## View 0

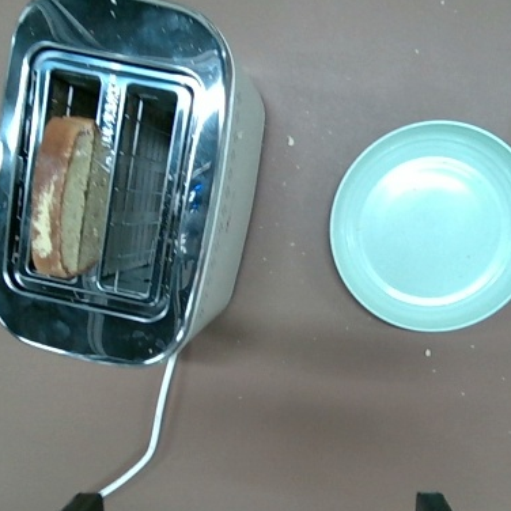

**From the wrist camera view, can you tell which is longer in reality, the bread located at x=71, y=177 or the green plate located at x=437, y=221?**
The green plate.

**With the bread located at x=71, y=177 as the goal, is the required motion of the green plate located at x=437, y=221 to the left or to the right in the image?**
Left.

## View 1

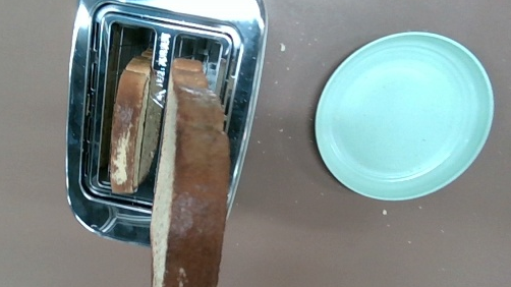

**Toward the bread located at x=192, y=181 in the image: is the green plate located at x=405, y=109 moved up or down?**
Down.

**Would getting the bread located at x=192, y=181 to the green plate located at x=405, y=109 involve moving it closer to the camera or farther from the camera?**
Farther.

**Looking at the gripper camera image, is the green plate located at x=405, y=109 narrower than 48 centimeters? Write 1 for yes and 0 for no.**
1

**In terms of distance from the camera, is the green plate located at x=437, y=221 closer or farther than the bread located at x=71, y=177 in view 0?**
Farther.

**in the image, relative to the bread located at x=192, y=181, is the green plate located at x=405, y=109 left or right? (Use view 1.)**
Right.

